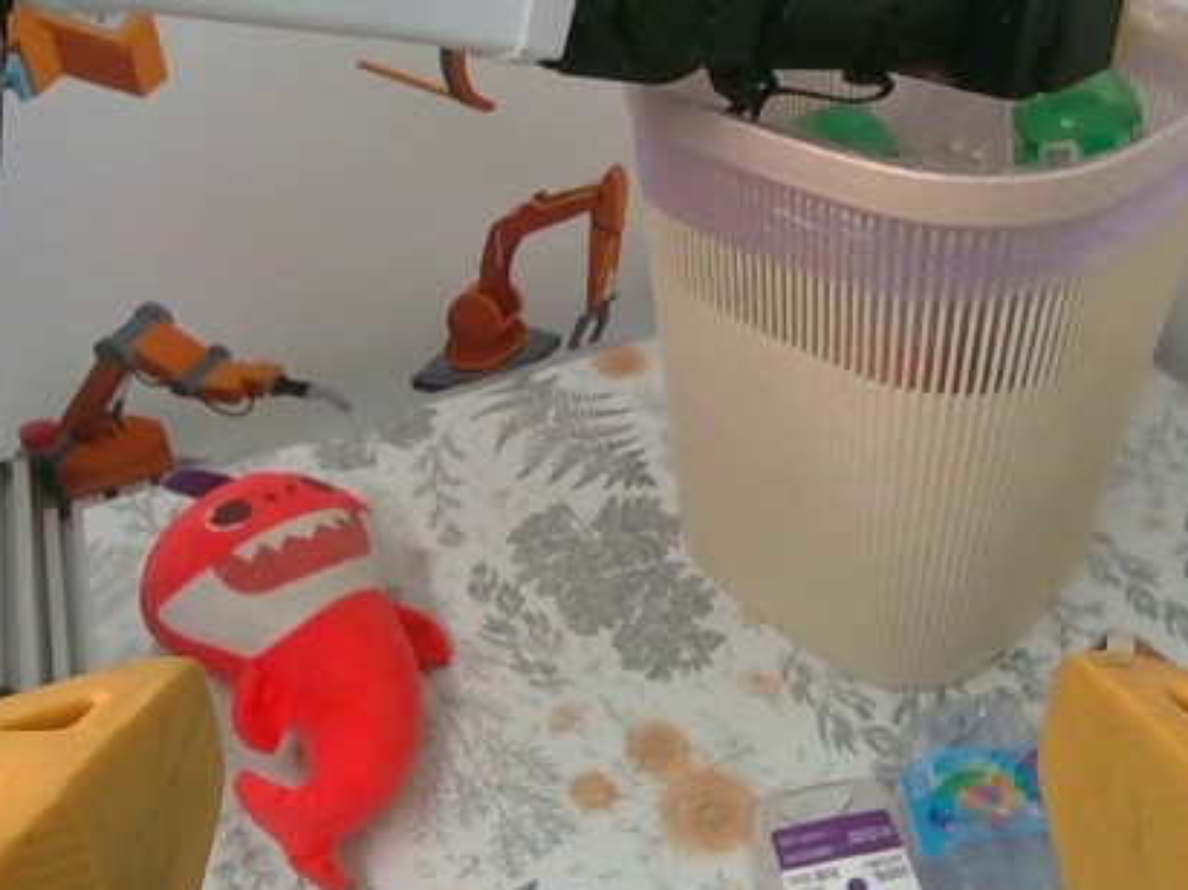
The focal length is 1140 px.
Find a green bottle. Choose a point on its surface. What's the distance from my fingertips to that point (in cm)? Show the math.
Where the fingertips would meet: pixel (631, 713), depth ≈ 9.4 cm
Green bottle: pixel (1088, 119), depth ≈ 51.9 cm
Forward = object depth - fingertip depth = 51.9 - 9.4 = 42.5 cm
Right of the fingertips ≈ 21.1 cm
Down from the fingertips ≈ -11.6 cm
Distance = sqrt(forward^2 + right^2 + down^2) = sqrt(42.5^2 + 21.1^2 + (-11.6)^2) = 48.8 cm
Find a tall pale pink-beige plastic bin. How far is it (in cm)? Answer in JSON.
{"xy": [906, 345], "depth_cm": 46.0}
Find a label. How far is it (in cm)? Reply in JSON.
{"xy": [848, 879], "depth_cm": 45.4}
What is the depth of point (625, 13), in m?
0.397
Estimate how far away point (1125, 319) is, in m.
0.485
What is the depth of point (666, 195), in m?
0.509
